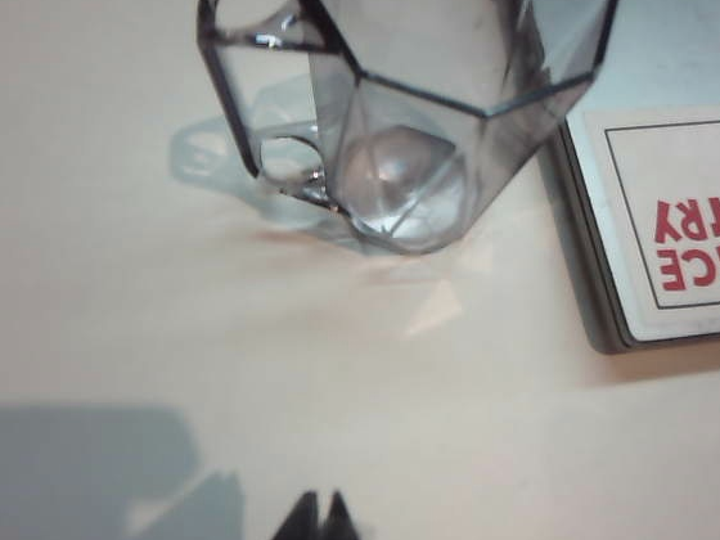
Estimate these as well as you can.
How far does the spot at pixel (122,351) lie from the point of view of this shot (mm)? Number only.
210
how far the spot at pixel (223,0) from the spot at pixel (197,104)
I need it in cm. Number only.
5.8
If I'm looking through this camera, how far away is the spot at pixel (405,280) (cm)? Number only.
22.7
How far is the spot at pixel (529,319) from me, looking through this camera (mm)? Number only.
224
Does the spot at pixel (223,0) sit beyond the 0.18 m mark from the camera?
Yes
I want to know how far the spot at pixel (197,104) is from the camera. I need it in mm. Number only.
251
